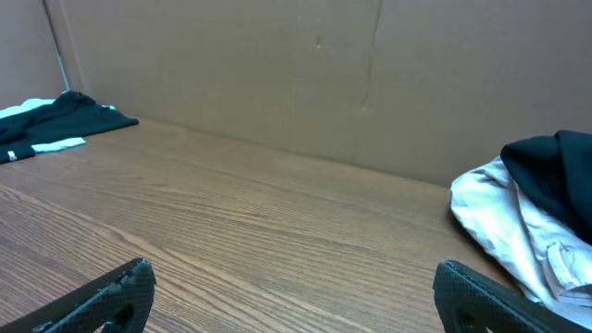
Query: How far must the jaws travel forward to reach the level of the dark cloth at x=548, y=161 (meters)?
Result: 0.263 meters
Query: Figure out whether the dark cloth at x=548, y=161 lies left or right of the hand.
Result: right
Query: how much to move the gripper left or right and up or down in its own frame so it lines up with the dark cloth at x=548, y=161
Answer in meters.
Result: 0.310 meters right, 0.076 meters down
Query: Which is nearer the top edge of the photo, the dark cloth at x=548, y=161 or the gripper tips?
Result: the dark cloth at x=548, y=161
